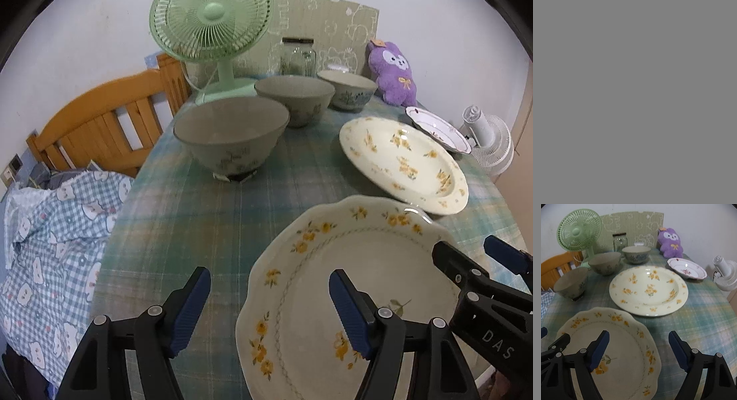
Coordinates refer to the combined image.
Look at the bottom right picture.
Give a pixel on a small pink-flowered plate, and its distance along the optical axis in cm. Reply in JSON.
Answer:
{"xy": [687, 268], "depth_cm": 36.0}

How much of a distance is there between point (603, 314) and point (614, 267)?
0.186 meters

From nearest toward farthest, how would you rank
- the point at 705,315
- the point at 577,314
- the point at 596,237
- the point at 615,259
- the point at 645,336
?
the point at 645,336 < the point at 577,314 < the point at 705,315 < the point at 615,259 < the point at 596,237

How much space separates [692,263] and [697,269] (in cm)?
4.5

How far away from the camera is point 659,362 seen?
0.358 ft

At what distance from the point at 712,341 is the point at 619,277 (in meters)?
0.297

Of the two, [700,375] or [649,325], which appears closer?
[700,375]

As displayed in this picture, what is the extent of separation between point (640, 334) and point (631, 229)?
1.914 feet

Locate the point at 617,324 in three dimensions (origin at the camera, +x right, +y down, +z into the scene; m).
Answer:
(-0.042, 0.043, 0.172)

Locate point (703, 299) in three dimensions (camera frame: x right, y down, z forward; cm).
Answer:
(20.3, -1.1, 24.1)

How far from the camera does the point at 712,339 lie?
0.154 meters

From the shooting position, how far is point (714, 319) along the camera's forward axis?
0.191m

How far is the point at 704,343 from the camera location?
5.96 inches

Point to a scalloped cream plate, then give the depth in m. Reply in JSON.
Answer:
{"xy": [624, 332], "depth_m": 0.165}

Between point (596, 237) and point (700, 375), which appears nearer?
point (700, 375)

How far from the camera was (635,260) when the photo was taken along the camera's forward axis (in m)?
0.349

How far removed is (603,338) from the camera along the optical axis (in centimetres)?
9.2

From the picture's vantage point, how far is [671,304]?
185 millimetres

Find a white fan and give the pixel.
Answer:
[726, 274]

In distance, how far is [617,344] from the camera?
155 millimetres

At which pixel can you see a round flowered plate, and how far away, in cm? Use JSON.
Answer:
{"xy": [648, 290], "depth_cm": 25.9}
